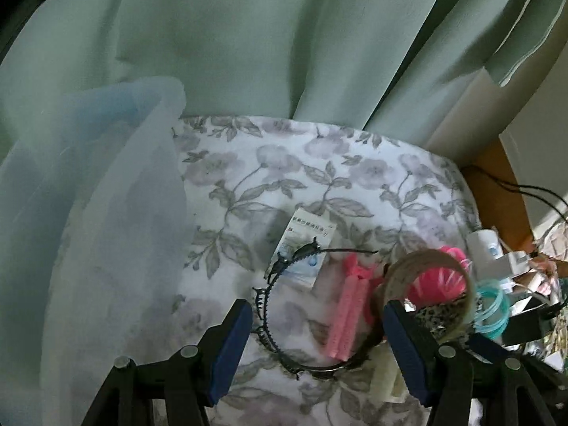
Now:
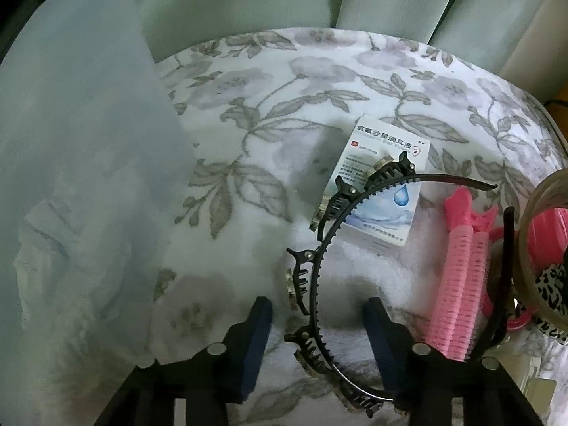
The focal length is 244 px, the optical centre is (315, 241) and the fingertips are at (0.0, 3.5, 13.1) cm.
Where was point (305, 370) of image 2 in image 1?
[261, 348]
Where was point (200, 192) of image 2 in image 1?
[199, 249]
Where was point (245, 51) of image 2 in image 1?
[225, 132]
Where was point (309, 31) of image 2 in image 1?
[273, 121]
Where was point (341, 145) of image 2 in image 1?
[285, 224]
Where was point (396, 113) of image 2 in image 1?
[324, 198]
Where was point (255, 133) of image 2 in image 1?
[232, 211]
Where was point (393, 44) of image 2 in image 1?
[334, 132]
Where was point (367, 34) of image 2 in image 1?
[315, 125]
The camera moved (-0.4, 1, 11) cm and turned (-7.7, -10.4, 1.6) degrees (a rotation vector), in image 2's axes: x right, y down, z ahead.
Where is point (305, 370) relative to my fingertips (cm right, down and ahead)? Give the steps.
Same point in image 1: (261, 348)
Lens distortion: too large to triangulate
Depth ≈ 9.4 cm
Right of the camera ≈ -0.4 cm
Down from the camera ≈ 5.5 cm
Offset = (right, down, depth) - fingertips = (-0.4, 5.5, 9.4) - (0.0, 3.5, 13.1) = (-0.4, 2.0, -3.7) cm
Between the fingers? maybe
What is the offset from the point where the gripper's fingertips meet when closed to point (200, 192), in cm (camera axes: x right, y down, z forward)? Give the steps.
Same point in image 1: (199, 249)
Lens distortion: too large to triangulate
Depth ≈ 14.1 cm
Right of the camera ≈ -7.3 cm
Down from the camera ≈ -3.1 cm
Offset = (right, down, depth) - fingertips = (-7.3, -3.1, 14.1) - (0.0, 3.5, 13.1) = (-7.3, -6.6, 1.0) cm
Between the fingers? no
